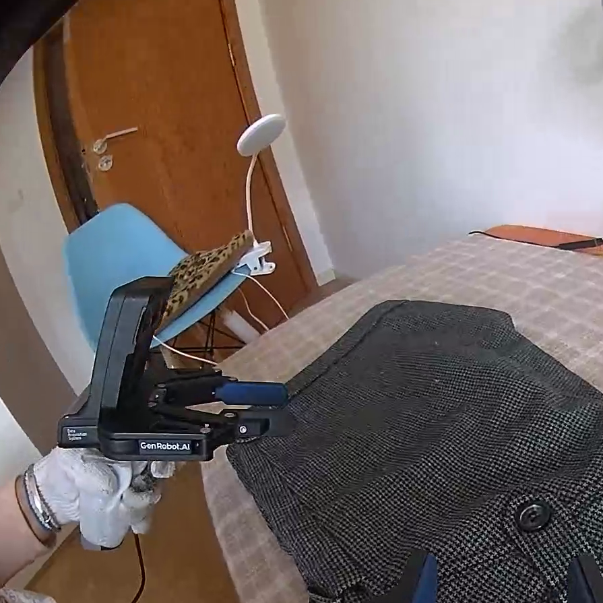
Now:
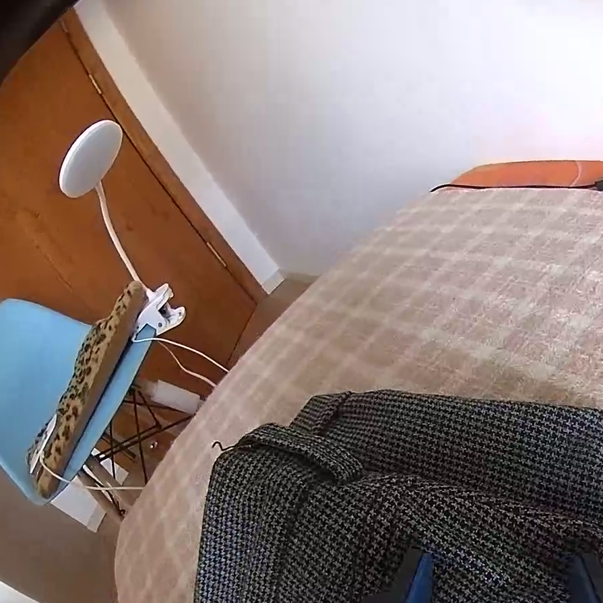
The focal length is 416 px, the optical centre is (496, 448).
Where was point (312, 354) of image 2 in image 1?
[380, 298]
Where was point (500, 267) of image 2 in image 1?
[489, 276]
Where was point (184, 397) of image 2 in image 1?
[247, 330]
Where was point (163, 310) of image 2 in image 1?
[261, 259]
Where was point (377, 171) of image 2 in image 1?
[437, 211]
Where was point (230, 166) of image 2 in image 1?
[321, 170]
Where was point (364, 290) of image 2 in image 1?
[416, 275]
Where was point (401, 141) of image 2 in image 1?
[458, 194]
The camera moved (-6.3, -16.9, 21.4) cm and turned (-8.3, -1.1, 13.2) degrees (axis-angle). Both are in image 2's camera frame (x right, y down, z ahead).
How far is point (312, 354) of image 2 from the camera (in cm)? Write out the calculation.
Same point in image 1: (380, 298)
Lens distortion: too large to triangulate
Depth by eye: about 28.6 cm
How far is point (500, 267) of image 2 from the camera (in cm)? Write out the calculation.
Same point in image 1: (489, 276)
Lens distortion: too large to triangulate
Depth by eye: about 26.3 cm
